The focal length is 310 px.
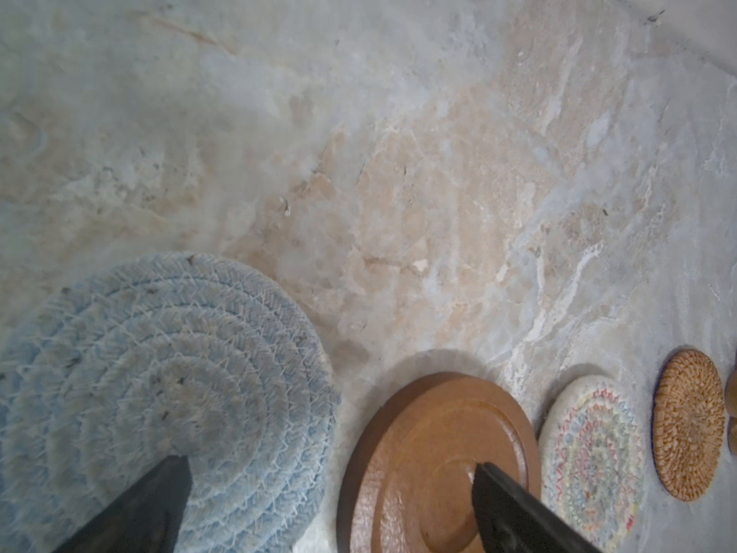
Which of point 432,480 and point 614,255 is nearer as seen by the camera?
point 432,480

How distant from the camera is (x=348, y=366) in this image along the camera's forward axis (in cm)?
12.7

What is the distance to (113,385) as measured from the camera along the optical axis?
0.268 feet

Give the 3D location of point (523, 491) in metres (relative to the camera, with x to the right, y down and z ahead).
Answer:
(0.037, 0.049, 0.078)

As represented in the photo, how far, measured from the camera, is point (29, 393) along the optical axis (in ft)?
0.246

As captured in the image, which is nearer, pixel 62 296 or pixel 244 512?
pixel 62 296

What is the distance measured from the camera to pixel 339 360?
0.125 metres

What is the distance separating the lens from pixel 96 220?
0.271 ft

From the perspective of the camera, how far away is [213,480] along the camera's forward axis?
0.324ft

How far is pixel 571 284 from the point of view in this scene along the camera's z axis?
0.205 m

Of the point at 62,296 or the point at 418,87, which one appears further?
the point at 418,87

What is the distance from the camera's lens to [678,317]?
0.273 metres

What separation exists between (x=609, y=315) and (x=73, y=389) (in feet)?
0.928

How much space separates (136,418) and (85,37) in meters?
0.110

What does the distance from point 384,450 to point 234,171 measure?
112mm

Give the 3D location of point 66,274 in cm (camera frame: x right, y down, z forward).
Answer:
(-8.5, -0.1, 7.8)

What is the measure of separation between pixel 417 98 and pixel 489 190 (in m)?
0.058

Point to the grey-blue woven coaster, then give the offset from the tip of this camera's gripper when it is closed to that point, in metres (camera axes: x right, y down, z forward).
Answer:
(154, 378), offset (-0.054, -0.026, -0.003)

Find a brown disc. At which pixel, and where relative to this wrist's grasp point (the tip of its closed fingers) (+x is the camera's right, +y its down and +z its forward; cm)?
(440, 455), offset (4.3, 1.9, 4.9)
